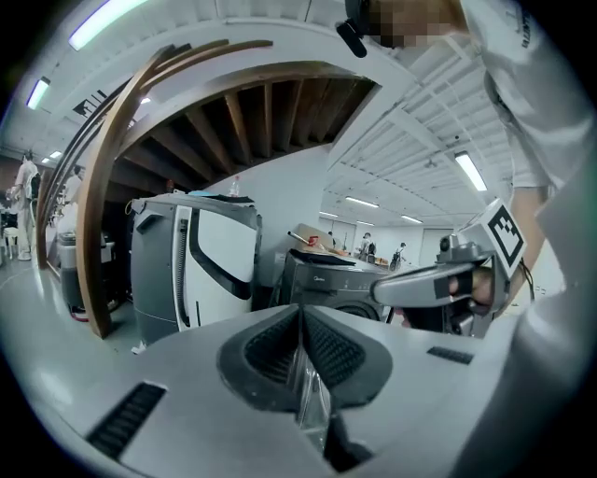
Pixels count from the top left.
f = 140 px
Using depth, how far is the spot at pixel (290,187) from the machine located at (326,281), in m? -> About 1.642 m, straight-line.
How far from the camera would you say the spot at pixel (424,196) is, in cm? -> I'd estimate 303.6 cm.
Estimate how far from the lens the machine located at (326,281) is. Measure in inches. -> About 23.4 in.
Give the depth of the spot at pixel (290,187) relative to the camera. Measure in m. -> That's 1.933 m.
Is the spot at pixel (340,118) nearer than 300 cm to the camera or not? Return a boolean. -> true
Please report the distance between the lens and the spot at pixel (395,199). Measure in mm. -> Roughly 3704 mm from the viewpoint.
